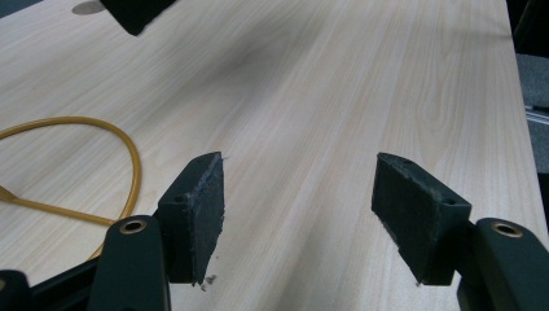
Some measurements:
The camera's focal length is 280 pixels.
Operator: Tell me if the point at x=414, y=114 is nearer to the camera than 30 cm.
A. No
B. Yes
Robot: B. Yes
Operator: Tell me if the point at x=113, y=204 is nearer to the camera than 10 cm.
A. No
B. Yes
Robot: A. No
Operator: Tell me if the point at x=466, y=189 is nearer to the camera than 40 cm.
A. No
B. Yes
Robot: B. Yes
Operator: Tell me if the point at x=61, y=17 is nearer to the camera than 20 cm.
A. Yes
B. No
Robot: B. No
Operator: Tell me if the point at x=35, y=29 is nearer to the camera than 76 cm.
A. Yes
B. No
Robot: A. Yes
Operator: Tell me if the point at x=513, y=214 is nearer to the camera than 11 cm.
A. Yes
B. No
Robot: B. No
